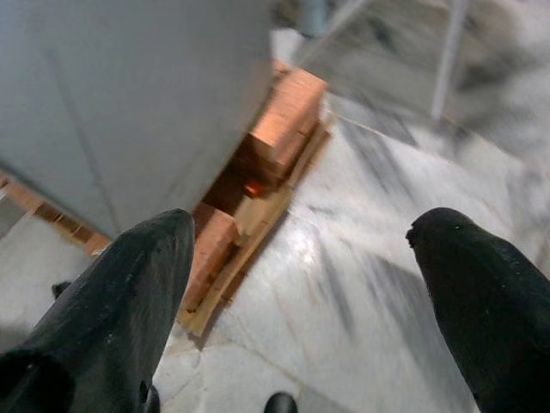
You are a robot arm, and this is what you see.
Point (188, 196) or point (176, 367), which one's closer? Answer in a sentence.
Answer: Point (188, 196) sits closer.
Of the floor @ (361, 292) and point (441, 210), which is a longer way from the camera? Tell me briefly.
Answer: Looks like the floor @ (361, 292).
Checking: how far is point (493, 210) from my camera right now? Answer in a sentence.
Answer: It's about 81.6 centimeters away.
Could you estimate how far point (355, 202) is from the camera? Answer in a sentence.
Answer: That's 81.8 centimeters.
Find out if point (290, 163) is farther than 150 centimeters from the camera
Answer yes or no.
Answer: No.
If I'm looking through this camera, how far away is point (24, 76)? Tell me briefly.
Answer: Around 26.0 centimeters.
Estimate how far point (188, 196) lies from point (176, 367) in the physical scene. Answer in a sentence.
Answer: It comes to 35.9 centimeters.
